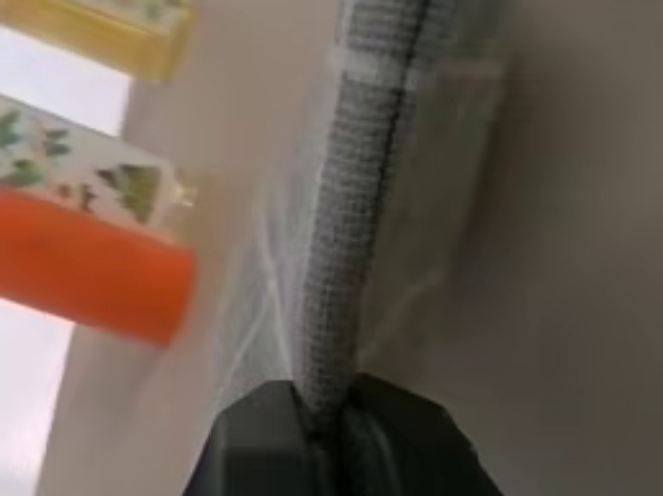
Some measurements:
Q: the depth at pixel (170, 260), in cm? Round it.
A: ~47 centimeters
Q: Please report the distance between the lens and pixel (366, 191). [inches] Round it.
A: ~3 inches
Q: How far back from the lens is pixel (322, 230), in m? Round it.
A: ~0.08 meters
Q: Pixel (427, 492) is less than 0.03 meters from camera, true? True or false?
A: false
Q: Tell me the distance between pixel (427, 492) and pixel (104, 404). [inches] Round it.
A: ~20 inches
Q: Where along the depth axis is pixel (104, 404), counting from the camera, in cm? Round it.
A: ~55 centimeters
